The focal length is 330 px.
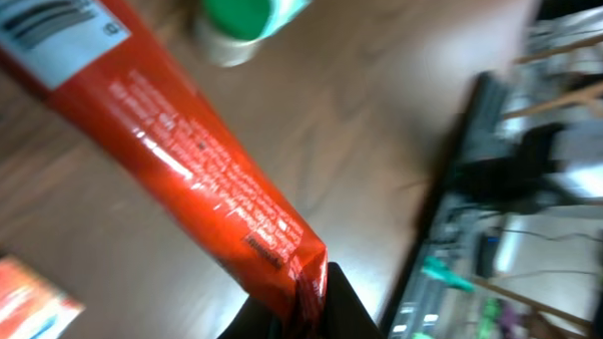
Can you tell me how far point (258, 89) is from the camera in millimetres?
382

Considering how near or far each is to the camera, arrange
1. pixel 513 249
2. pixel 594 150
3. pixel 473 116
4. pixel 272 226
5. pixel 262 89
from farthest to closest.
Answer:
1. pixel 513 249
2. pixel 473 116
3. pixel 262 89
4. pixel 594 150
5. pixel 272 226

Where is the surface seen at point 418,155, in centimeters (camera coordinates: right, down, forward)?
(16.7, -2.0, 46.9)

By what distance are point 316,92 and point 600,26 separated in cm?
231.4

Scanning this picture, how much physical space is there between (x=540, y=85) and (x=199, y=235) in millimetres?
2516

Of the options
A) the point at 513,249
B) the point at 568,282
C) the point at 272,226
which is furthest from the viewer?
the point at 568,282

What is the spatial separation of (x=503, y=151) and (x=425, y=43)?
0.689ft

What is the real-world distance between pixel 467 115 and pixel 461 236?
0.195 m

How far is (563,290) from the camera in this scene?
189.1 centimetres

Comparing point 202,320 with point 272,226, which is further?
point 202,320

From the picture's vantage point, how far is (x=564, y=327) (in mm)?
1337

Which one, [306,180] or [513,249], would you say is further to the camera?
[513,249]

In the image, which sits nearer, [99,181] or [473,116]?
[99,181]

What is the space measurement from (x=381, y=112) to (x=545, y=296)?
2.016 m

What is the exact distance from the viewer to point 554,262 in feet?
6.206

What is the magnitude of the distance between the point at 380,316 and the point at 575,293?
2218mm

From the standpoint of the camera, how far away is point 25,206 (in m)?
0.280

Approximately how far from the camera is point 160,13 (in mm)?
347

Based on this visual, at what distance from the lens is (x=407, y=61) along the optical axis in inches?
19.03

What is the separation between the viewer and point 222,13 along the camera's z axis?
0.287 meters

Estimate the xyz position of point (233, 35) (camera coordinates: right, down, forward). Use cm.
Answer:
(-6.3, -12.4, 29.8)

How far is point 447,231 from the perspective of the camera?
44.3cm

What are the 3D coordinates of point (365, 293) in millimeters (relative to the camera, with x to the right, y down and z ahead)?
(79, 153, 406)
